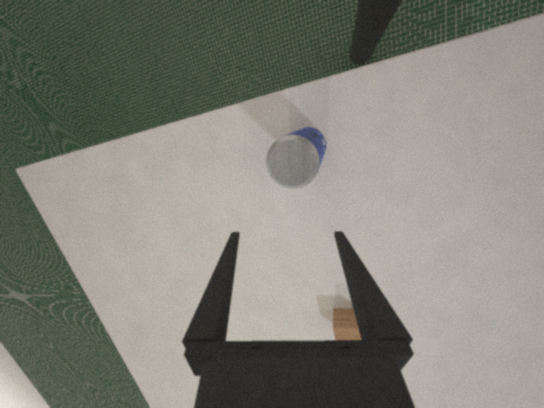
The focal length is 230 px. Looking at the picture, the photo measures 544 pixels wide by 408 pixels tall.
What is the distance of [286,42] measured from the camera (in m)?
1.034

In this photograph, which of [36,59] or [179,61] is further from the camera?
[36,59]

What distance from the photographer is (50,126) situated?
61.18 inches

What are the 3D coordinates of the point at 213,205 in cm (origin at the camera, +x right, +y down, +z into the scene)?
(-10.6, 0.2, 42.6)

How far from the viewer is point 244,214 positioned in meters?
0.416

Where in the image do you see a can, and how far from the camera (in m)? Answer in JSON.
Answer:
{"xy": [296, 157], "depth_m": 0.222}

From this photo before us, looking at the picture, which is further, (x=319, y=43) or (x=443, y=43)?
(x=319, y=43)

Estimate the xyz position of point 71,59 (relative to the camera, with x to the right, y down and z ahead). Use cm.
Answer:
(-114.3, -82.7, 133.8)

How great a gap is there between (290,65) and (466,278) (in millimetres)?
1046

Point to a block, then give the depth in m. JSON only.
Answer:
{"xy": [345, 325], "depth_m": 0.396}

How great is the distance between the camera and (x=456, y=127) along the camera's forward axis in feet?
0.956

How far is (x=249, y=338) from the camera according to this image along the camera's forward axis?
0.528 m

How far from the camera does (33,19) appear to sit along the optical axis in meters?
1.313

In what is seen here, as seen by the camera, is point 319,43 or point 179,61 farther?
point 179,61

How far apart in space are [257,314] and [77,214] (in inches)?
18.23

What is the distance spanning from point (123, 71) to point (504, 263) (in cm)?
169.1

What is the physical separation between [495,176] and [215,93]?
1187 mm

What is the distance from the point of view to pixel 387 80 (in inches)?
11.53

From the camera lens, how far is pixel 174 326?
58.5 cm
